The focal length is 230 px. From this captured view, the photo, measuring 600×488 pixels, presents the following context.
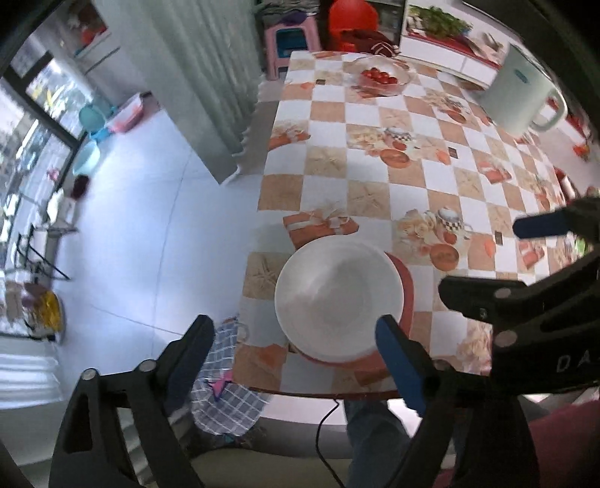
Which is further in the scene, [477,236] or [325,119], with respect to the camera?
[325,119]

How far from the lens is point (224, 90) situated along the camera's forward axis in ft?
2.757

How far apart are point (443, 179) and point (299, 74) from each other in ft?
1.251

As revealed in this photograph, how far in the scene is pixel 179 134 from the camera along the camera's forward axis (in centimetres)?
124.8

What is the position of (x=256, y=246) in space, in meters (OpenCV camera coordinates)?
(-0.056, -0.010, 0.317)

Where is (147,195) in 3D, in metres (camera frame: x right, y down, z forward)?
(-0.898, -0.352, 1.150)

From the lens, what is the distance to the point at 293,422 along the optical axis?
80.0 cm

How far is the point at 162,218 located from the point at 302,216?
42.65 inches

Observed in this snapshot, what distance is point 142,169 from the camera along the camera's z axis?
121.2 centimetres

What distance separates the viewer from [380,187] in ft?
1.048

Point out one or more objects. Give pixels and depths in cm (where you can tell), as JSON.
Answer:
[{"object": "white bowl", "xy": [339, 298], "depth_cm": 27.7}, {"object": "pale jug", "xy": [521, 98]}, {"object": "red plate", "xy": [407, 297]}, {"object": "table", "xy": [375, 188], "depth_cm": 31.9}, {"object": "checked cloth", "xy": [225, 375], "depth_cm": 73.6}]

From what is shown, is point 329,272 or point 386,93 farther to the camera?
point 386,93

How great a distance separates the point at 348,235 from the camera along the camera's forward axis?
11.90 inches

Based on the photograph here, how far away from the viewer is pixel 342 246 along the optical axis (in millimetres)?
271

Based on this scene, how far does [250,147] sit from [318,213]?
1025 millimetres

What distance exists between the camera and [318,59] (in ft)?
1.401

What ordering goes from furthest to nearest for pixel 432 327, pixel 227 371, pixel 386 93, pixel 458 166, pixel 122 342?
1. pixel 122 342
2. pixel 227 371
3. pixel 386 93
4. pixel 458 166
5. pixel 432 327

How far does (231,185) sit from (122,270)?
79.9 cm
